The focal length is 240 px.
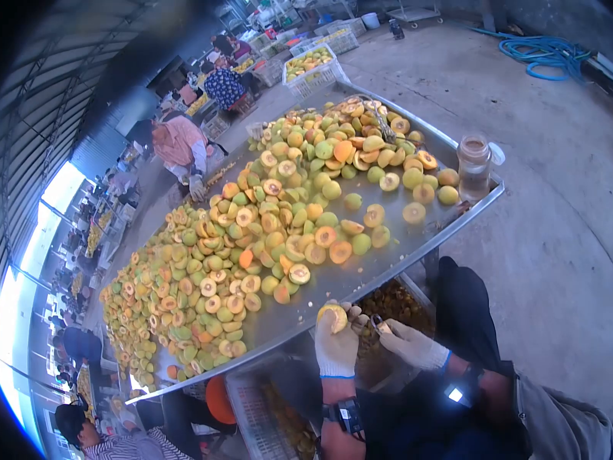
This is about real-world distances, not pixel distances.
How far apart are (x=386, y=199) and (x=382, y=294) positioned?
39.9cm

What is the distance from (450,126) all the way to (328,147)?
0.999 meters

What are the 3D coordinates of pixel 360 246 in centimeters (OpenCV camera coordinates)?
(14.7, 4.5, 63.6)

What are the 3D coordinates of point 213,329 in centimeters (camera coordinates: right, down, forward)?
(-32.4, 33.5, 71.3)

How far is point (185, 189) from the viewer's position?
5.305ft

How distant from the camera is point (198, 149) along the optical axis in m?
1.404

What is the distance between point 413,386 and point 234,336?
0.555 metres

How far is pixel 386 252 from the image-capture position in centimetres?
61.3

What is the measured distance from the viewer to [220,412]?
79.5cm

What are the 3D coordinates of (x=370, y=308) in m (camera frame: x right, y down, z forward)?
(0.255, 0.316, 0.887)

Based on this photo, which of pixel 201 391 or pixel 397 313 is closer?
pixel 397 313

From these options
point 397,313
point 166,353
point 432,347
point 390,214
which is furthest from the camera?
point 166,353

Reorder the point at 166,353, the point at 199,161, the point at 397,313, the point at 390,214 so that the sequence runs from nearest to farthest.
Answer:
the point at 390,214 < the point at 397,313 < the point at 166,353 < the point at 199,161

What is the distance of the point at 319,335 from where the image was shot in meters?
0.423

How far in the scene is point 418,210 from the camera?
57.8 centimetres

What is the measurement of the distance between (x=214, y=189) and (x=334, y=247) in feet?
3.494

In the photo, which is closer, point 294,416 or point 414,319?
point 414,319

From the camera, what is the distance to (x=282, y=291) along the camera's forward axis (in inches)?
26.45

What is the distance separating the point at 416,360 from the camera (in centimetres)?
33.9

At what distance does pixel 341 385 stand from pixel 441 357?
0.637 ft

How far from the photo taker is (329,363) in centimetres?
39.3

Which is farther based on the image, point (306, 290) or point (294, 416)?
point (294, 416)

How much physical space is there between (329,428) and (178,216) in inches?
51.51
